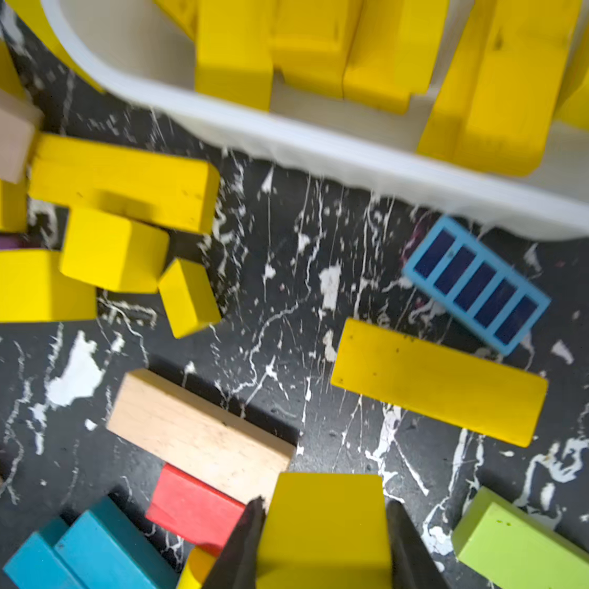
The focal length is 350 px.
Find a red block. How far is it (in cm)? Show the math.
Pixel: (195, 510)
Edge pixels: (177, 536), (206, 484)
Size in pixels = √((206 - 177)² + (536 - 484)²) = 60 px
Physical size ≈ 2.9 cm
Distance from the camera = focal length · physical size / size in pixels = 350 · 2.9 / 60 = 16.9 cm
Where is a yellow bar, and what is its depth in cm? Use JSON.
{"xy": [440, 380], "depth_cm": 15.5}
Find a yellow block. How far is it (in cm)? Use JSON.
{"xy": [324, 538], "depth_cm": 7.9}
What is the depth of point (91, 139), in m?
0.18
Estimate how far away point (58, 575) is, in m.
0.18
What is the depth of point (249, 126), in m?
0.11
